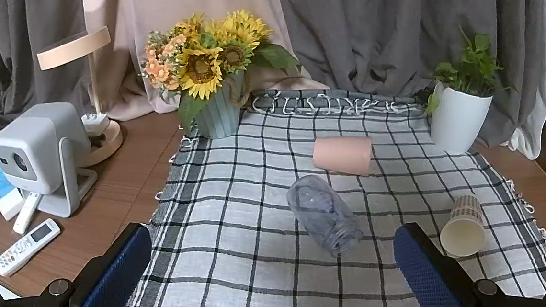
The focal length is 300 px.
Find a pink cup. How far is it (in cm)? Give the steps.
Position in the image: (342, 155)
Opposite edges: (312, 156), (371, 156)
Size in pixels = 371 - 312 = 59 px
Actual size ≈ 10.9 cm
Distance from the camera = focal length · actual size / size in pixels = 300 · 10.9 / 59 = 55.4 cm
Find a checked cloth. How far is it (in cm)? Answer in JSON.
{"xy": [257, 277], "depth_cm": 37.2}
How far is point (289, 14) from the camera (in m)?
0.691
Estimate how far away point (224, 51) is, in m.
0.508
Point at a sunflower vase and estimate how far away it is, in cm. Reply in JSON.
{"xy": [215, 85], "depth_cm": 50.6}
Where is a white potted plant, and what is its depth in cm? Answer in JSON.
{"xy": [463, 104], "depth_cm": 50.9}
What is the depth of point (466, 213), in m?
0.359
